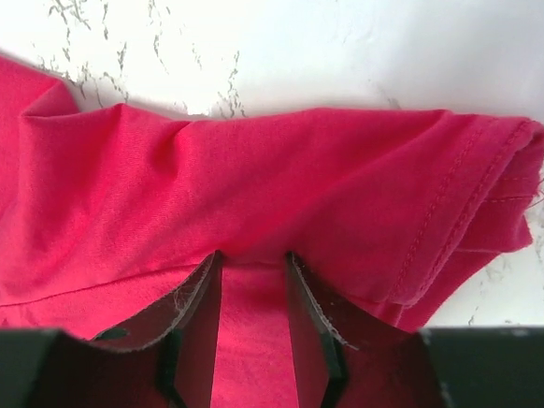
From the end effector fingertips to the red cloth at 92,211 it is 8 centimeters.
